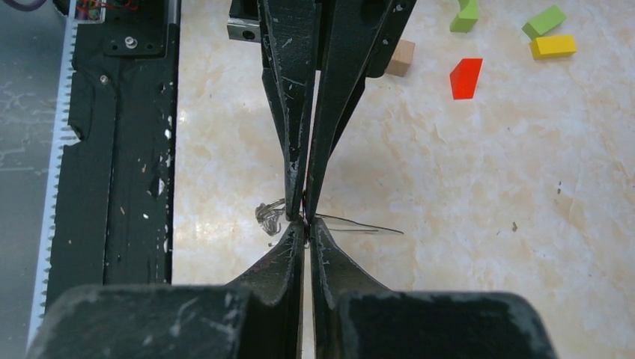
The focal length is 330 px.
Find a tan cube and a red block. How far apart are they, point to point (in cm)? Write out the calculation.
Tan cube: at (400, 63), depth: about 37.7 cm
Red block: at (463, 75), depth: about 38.3 cm
Difference across the image: about 7.8 cm
Depth difference = 38.3 - 37.7 = 0.6 cm
Total distance = sqrt(difference across the image^2 + depth difference^2) = sqrt(7.8^2 + 0.6^2) = 7.8 cm
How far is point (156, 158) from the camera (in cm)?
36.1
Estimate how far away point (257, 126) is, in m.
0.378
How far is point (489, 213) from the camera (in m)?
0.370
